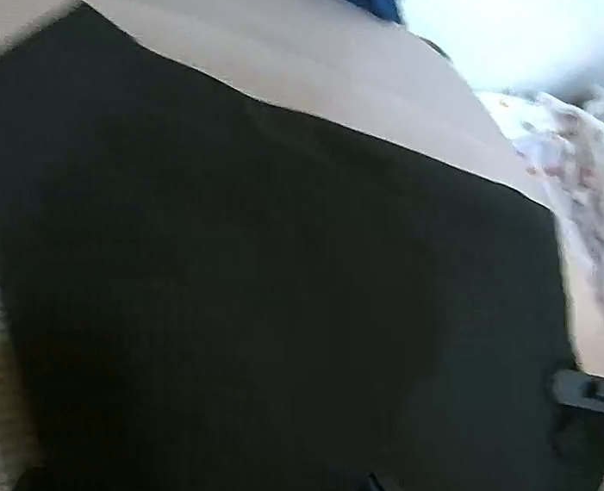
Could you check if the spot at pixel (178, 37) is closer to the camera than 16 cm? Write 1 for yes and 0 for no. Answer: 0
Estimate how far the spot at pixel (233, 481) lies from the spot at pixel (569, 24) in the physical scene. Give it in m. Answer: 1.179 m
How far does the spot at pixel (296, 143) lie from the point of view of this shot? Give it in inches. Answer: 7.5 in
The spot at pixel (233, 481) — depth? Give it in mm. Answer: 106 mm
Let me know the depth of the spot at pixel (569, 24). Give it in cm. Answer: 96.7 cm
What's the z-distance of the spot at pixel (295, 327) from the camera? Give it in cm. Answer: 14.3 cm
